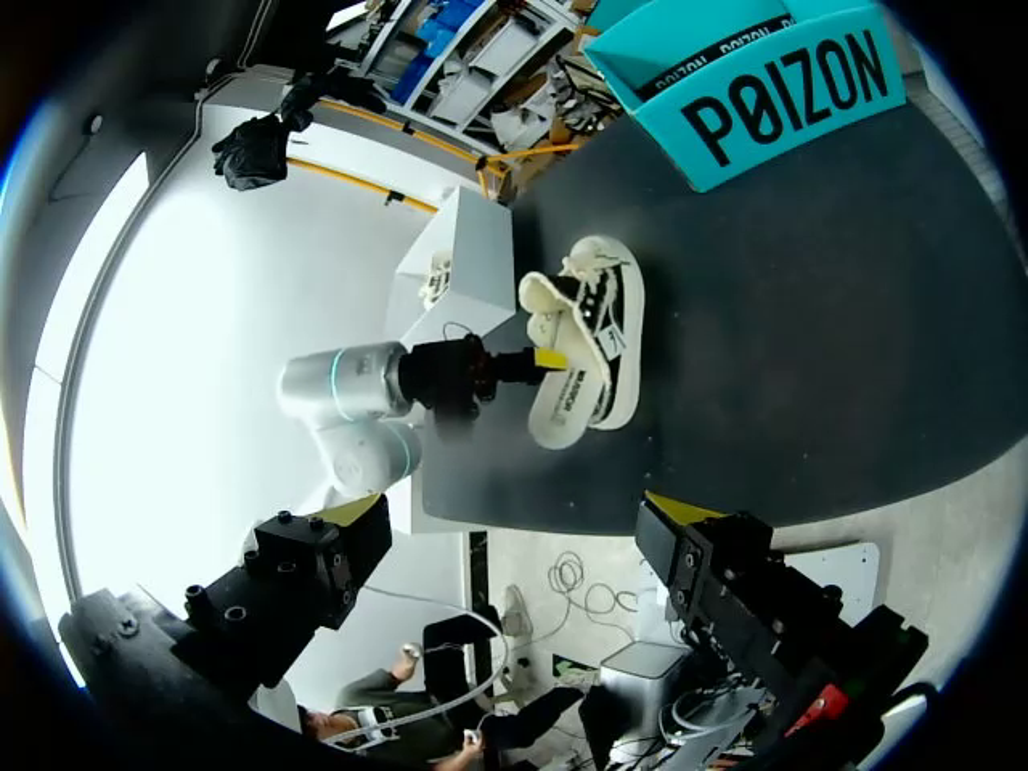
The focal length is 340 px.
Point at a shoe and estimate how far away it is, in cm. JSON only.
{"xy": [587, 309], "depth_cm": 35.4}
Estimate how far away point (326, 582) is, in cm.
6.4
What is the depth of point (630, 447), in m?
0.378
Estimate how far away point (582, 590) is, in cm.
122.2
